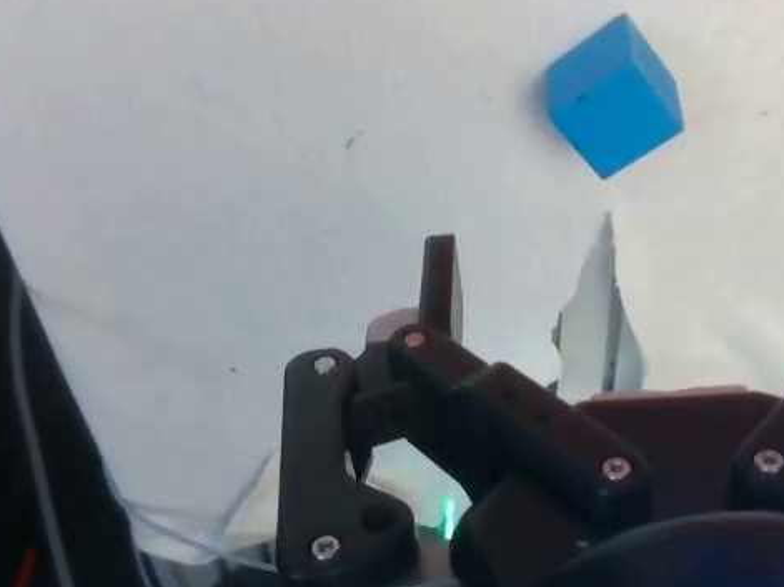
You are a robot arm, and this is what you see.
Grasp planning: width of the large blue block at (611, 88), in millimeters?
61mm
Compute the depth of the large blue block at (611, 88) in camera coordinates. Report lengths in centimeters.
48.6cm
